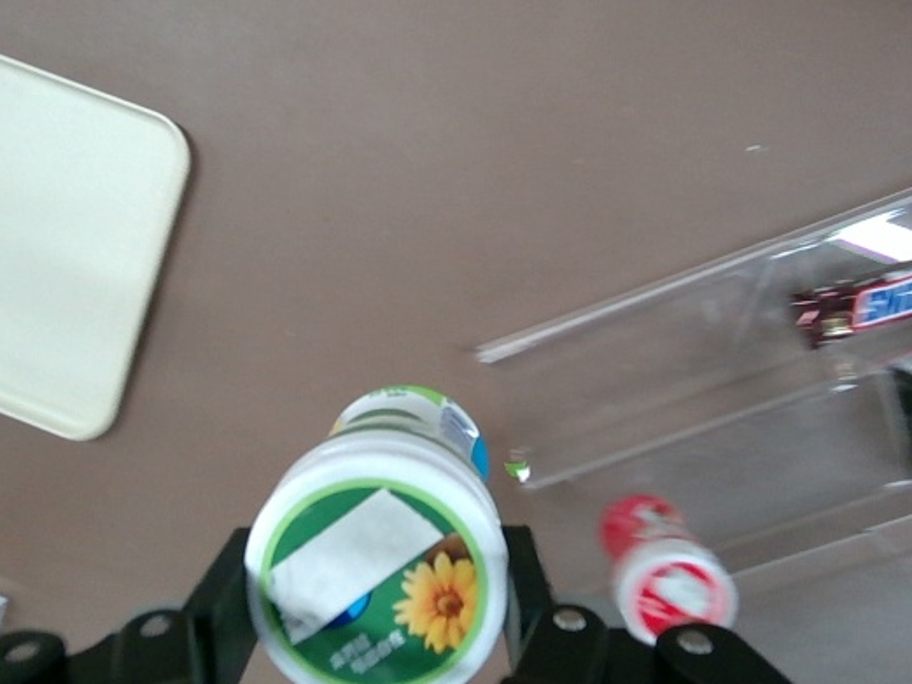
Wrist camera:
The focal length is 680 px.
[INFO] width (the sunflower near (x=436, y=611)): 15 millimeters
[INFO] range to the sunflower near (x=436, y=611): 137 millimeters
